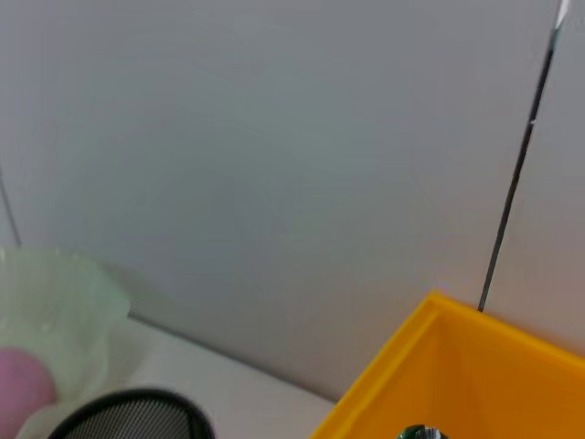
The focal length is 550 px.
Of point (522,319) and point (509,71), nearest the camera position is point (509,71).
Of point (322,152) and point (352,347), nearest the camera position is point (322,152).
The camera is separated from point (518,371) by 0.31 metres.
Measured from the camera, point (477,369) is 0.32 metres away.
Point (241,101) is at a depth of 0.32 metres.
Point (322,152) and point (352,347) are 0.14 metres apart.
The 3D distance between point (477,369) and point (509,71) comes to 0.17 metres.
